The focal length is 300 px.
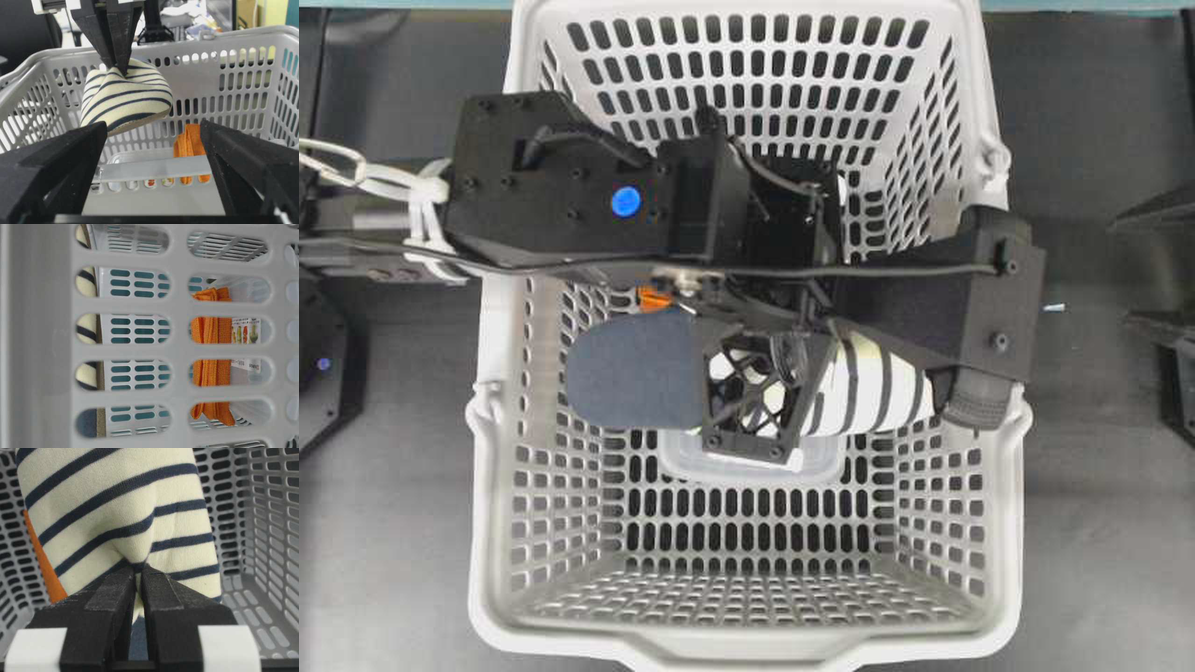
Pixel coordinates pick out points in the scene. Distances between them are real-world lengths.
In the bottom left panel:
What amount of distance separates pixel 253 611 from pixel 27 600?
0.346m

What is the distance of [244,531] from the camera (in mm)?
446

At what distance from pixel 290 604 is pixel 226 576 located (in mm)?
120

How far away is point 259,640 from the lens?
36.2 centimetres

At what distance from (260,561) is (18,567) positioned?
1.185ft

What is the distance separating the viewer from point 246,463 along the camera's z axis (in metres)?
0.392

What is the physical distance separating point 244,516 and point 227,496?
0.041 m

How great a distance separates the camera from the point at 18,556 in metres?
0.450

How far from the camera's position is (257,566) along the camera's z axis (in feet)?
1.401

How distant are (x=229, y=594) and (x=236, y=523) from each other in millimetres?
106

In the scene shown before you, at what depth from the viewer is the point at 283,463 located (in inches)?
12.01

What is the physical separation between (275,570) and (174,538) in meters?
0.248

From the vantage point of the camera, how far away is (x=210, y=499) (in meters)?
0.426

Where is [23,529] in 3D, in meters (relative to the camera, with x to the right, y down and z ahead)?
(-0.177, -0.041, 0.434)

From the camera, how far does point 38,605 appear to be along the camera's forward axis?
490mm

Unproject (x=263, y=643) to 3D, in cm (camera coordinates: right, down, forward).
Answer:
(14.5, 10.4, 36.0)

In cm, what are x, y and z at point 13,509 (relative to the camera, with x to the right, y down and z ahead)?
(-18.7, -7.0, 42.3)

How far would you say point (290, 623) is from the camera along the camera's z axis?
362 millimetres
